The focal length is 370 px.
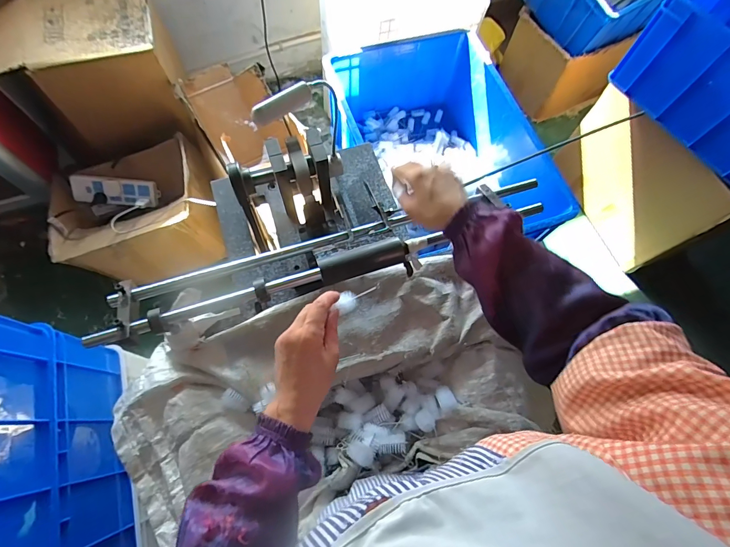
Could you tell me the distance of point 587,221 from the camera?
144.1cm

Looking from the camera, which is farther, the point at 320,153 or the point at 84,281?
the point at 84,281

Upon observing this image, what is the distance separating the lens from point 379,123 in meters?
1.093

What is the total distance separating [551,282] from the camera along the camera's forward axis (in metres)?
0.374

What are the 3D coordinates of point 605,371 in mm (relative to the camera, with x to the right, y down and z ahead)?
(201, 82, 309)

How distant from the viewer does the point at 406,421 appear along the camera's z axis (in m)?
0.572

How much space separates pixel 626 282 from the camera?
138.7 cm

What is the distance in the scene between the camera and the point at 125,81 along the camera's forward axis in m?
1.015

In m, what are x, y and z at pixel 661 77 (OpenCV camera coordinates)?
(0.697, -0.459, 0.869)

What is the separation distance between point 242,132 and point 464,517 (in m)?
1.221

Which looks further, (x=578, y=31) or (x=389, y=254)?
(x=578, y=31)

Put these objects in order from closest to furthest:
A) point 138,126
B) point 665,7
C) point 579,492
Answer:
point 579,492
point 665,7
point 138,126

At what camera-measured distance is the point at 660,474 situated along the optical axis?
0.204 meters

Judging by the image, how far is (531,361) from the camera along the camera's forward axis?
1.343ft

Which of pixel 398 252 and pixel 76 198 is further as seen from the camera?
pixel 76 198

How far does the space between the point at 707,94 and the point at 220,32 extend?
159.1cm

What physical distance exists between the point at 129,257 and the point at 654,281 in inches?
67.64

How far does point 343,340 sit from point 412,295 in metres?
0.132

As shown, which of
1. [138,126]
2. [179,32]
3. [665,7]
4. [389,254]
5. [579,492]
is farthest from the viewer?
[179,32]

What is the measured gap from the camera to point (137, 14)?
994mm

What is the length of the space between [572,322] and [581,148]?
1171 mm

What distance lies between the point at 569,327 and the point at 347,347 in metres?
0.321

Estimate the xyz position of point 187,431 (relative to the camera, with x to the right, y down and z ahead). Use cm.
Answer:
(-25.7, 22.9, 53.5)
